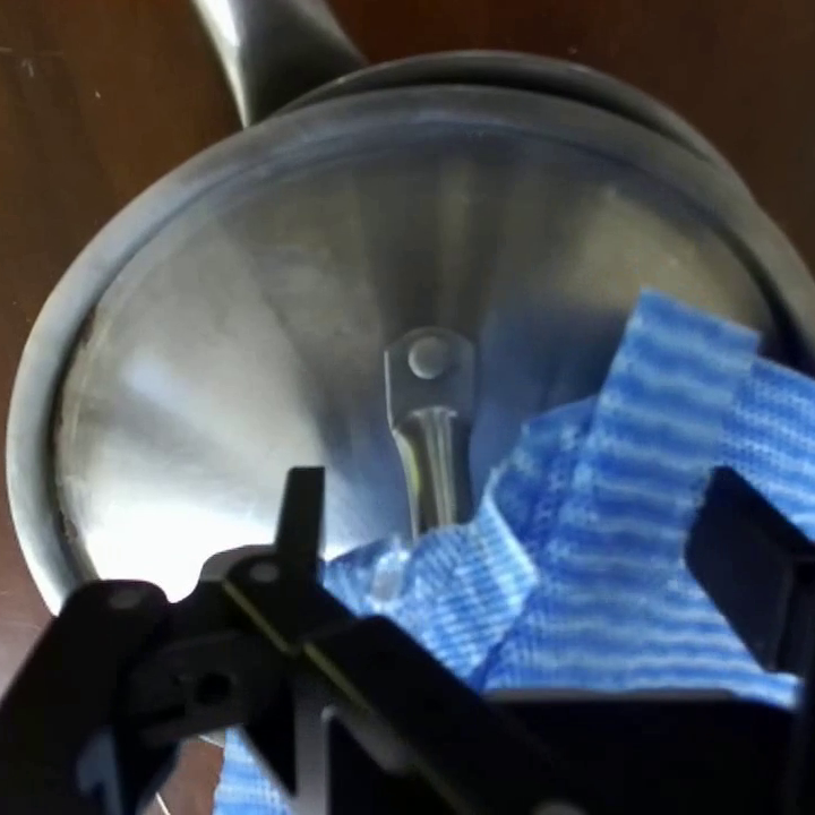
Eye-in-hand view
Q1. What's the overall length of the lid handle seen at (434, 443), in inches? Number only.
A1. 1.6

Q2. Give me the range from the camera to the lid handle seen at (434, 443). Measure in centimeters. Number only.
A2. 16.9

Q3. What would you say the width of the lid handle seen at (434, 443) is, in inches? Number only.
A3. 0.6

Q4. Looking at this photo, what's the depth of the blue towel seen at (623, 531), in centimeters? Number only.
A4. 15.7

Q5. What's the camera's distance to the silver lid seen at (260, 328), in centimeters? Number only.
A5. 17.3

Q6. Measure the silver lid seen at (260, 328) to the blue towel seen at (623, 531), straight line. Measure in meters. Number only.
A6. 0.083

